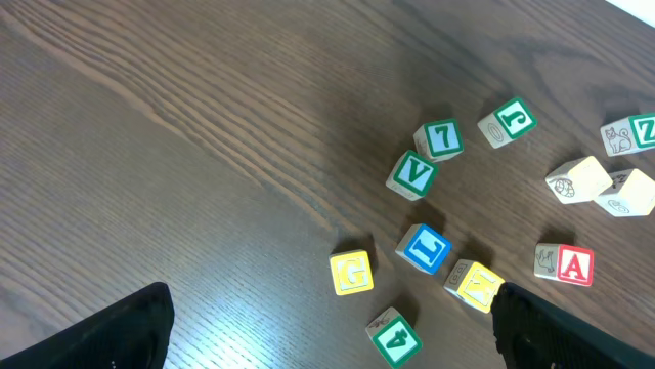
Q: For the next grasp on the pale wooden cube at (628, 133), shift left or shift right?
A: right
Q: Under 32 centimetres from my fingertips to the yellow cube at (349, 262)?
A: yes
Q: What's the range from the camera to the pale wooden cube at (628, 133)? Use cm. Round it. Don't use digits.
A: twenty-nine centimetres
